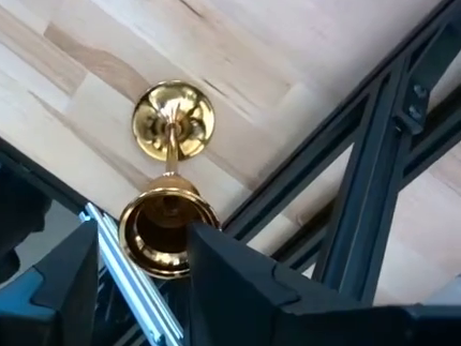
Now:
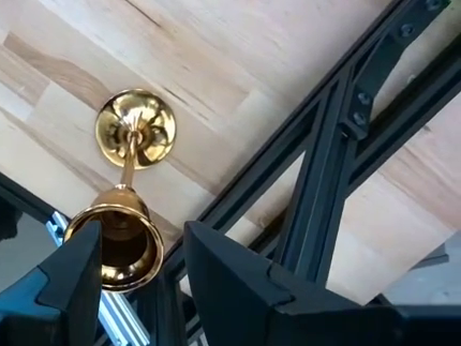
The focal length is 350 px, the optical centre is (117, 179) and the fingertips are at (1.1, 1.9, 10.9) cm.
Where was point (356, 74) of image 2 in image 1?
[411, 66]
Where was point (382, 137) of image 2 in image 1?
[437, 132]
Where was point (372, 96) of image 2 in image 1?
[429, 89]
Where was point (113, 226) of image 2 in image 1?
[163, 213]
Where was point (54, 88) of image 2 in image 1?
[92, 79]
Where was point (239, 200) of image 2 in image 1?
[277, 196]
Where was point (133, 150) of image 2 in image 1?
[173, 141]
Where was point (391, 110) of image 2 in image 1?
[449, 103]
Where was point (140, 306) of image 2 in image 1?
[172, 299]
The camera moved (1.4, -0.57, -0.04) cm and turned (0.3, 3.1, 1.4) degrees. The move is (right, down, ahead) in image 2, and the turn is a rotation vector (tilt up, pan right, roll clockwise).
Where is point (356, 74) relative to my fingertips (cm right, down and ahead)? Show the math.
Same point in image 1: (411, 66)
Lens distortion: small
Without the rotation = (411, 66) rotated by (-0.3, -3.1, -1.4) degrees = (377, 66)
Disparity in x = 377 - 356 = 21 px
Pixels from centre = 377 - 117 = 260 px
Depth = (focal length * move right - pixels from centre * move ahead) / disparity = (350 * 1.4 - 260 * (-0.04)) / 21 = (490 - (-10.4)) / 21 = 500.4 / 21 = 23.8 cm
Right of the camera ≈ 16.5 cm
Down from the camera ≈ -7.3 cm
Offset = (right, down, depth) - fingertips = (16.5, -7.3, 23.8) - (1.1, 1.9, 10.9) = (15.4, -9.2, 12.9) cm
Between the fingers? no
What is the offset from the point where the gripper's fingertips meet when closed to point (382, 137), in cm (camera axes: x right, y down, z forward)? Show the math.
Same point in image 1: (437, 132)
Lens distortion: small
Without the rotation = (437, 132) rotated by (-0.3, -3.1, -1.4) degrees = (402, 129)
Disparity in x = 402 - 382 = 20 px
Pixels from centre = 402 - 117 = 285 px
Depth = (focal length * move right - pixels from centre * move ahead) / disparity = (350 * 1.4 - 285 * (-0.04)) / 20 = (490 - (-11.4)) / 20 = 501.4 / 20 = 25.1 cm
Right of the camera ≈ 19.3 cm
Down from the camera ≈ -3.0 cm
Offset = (right, down, depth) - fingertips = (19.3, -3.0, 25.1) - (1.1, 1.9, 10.9) = (18.2, -4.9, 14.2) cm
Between the fingers? no
